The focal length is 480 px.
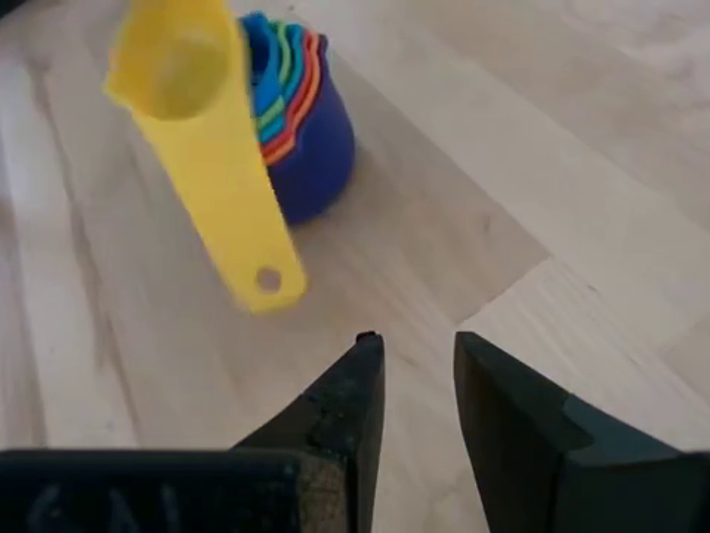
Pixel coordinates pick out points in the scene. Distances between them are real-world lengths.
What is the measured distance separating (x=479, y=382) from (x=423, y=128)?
17.8cm

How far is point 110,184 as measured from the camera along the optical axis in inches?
12.15

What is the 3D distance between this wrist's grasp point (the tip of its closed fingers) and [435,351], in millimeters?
77

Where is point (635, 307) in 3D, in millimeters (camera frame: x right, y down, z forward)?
(99, 14, 164)

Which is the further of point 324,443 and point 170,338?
point 170,338

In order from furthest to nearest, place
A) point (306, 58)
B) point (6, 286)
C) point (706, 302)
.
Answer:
point (6, 286)
point (306, 58)
point (706, 302)

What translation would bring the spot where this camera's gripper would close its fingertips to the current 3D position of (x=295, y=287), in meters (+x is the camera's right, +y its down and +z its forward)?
(-0.037, -0.011, 0.074)

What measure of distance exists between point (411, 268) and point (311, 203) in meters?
0.057

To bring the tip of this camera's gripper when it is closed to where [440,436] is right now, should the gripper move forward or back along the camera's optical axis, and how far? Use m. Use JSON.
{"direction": "forward", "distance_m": 0.059}

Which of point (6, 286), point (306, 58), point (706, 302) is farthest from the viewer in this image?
point (6, 286)

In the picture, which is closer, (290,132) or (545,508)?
(545,508)

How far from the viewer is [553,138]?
0.682 ft

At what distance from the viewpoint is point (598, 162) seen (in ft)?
0.640

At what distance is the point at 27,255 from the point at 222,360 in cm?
17.8

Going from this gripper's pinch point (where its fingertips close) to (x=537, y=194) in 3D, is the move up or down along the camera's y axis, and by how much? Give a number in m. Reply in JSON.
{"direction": "up", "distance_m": 0.049}

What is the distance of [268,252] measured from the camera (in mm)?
175

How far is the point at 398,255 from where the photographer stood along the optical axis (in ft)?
0.683

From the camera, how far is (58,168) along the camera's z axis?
0.340m

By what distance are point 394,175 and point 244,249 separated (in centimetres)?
9.0

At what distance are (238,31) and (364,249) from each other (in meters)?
0.102

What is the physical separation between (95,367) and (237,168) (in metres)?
0.141

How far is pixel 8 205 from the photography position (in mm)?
340

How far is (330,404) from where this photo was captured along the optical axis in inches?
2.72

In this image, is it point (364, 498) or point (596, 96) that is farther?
point (596, 96)

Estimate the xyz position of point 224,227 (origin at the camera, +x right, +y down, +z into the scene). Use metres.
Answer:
(-0.046, -0.014, 0.169)

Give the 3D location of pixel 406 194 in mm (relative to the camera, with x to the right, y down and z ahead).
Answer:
(24, -33, 222)

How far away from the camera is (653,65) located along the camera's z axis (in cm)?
20.8
